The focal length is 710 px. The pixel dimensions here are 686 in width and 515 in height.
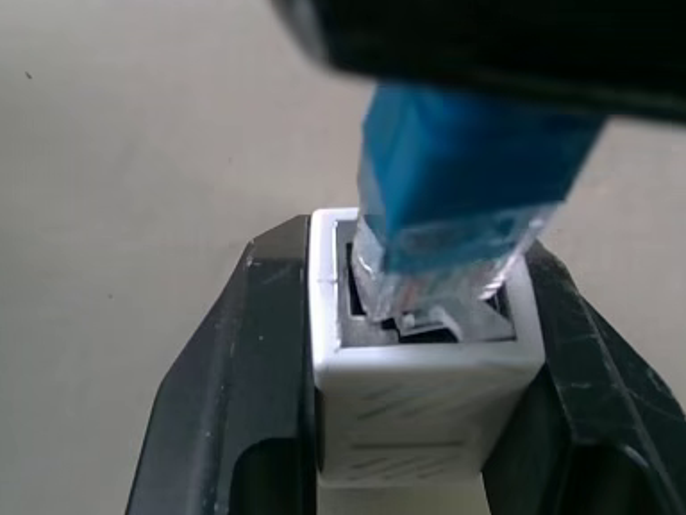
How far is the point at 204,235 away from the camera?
107 mm

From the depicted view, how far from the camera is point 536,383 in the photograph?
0.222ft

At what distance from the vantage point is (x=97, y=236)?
0.105m

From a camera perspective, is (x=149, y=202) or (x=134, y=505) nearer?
(x=134, y=505)

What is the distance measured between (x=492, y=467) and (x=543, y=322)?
0.061ft

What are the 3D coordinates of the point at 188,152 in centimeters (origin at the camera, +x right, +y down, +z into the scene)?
(-2.5, -1.7, 11.1)

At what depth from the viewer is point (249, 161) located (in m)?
0.112

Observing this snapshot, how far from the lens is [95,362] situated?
0.322ft

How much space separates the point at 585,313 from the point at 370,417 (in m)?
0.024

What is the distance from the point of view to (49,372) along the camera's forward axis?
9.7 centimetres

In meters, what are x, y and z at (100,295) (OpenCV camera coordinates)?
(-0.035, 0.005, 0.102)

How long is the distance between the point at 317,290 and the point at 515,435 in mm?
25

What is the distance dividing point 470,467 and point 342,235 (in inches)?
1.18

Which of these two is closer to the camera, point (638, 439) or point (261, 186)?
point (638, 439)

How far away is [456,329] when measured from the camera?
0.067 metres

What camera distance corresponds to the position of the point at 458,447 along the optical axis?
0.077m

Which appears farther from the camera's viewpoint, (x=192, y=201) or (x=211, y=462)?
(x=192, y=201)

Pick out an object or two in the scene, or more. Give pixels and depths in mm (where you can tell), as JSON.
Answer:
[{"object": "white coupler", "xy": [415, 390], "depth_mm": 68}, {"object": "blue cable", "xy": [454, 201]}]
